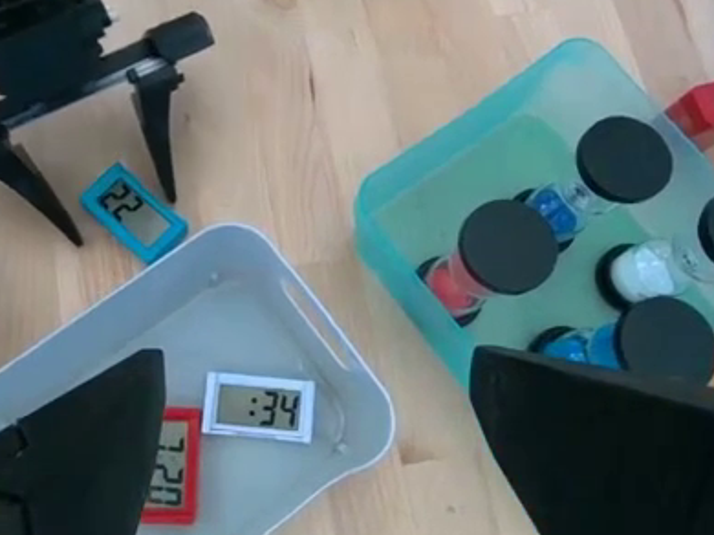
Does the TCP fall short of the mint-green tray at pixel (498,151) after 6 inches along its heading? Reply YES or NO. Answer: YES
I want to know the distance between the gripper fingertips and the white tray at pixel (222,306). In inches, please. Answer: 10.3 inches
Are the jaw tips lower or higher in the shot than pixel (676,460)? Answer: higher
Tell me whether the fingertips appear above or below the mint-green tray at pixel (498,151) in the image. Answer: below
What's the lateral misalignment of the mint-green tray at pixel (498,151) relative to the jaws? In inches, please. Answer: 5.7 inches right
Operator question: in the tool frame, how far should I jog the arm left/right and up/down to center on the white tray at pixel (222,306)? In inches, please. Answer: 1.6 inches left and 3.6 inches down
